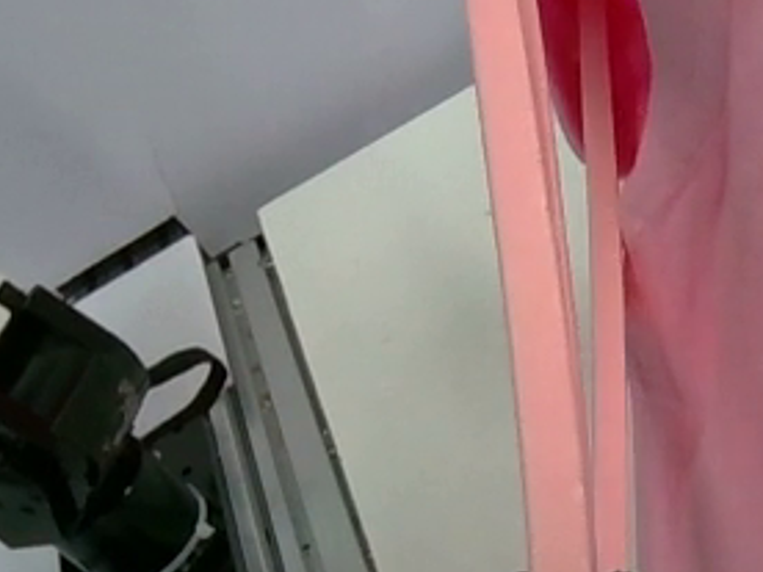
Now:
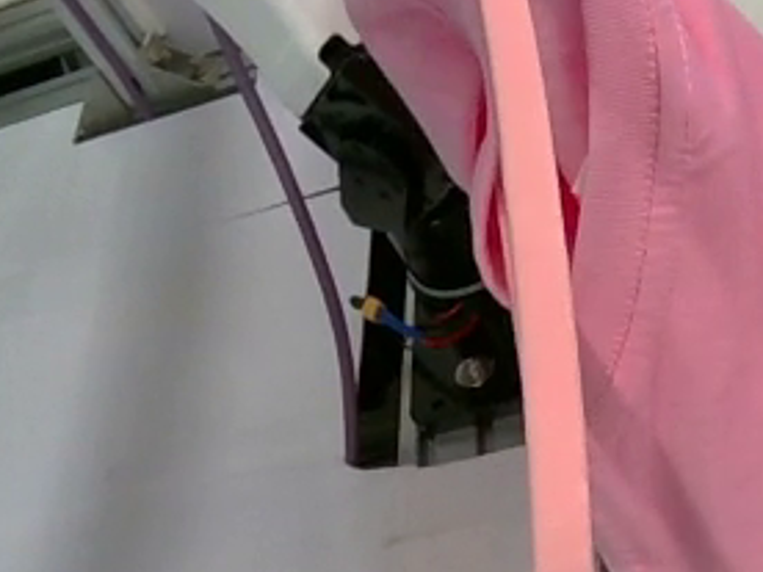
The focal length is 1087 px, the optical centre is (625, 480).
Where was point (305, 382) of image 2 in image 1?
out of view
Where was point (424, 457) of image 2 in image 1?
out of view
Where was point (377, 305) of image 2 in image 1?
out of view
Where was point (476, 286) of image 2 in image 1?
out of view
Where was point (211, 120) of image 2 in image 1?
out of view
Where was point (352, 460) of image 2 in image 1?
out of view
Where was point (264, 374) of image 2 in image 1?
out of view
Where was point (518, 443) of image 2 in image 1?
out of view
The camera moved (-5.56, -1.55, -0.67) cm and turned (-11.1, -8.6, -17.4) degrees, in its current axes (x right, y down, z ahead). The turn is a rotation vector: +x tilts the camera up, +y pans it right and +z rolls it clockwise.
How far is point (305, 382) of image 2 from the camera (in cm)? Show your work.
In image 1: out of view, so can't triangulate
Depth by eye ≈ 57.3 cm
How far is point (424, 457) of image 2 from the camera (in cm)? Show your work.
In image 1: out of view, so can't triangulate
Depth by eye ≈ 51.8 cm
